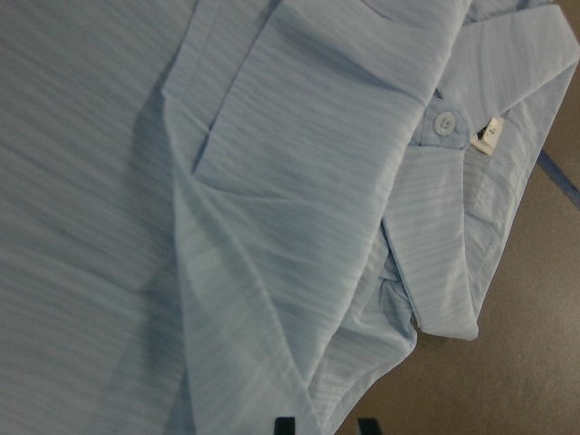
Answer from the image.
From this vantage point, how far off is pixel (214, 320) in centimetres? Format: JSON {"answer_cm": 16.6}
depth from camera for pixel (92, 169)
Use centimetres. Format: JSON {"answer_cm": 14.5}
Please report the distance between the lens and pixel (351, 69). Use centimetres. Format: JSON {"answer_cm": 18.3}
Depth to pixel (297, 194), please. Use centimetres. Format: JSON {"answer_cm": 17.8}
